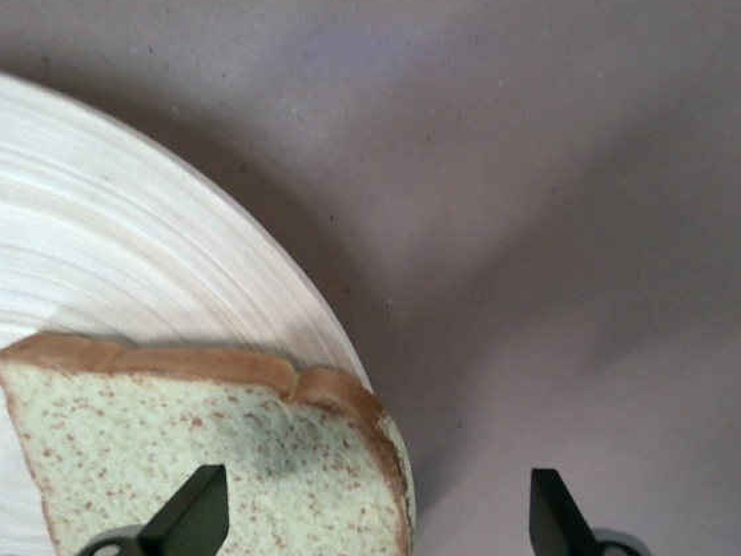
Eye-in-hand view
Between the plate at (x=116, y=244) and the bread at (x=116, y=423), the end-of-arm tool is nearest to the bread.
